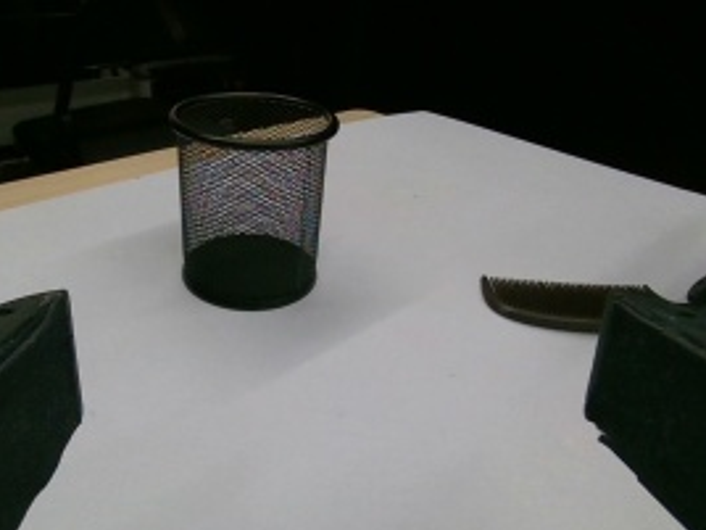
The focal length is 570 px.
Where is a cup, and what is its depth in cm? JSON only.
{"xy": [267, 228], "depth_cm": 30.2}
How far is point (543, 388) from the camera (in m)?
0.288
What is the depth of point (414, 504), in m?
0.227
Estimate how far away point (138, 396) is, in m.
0.267
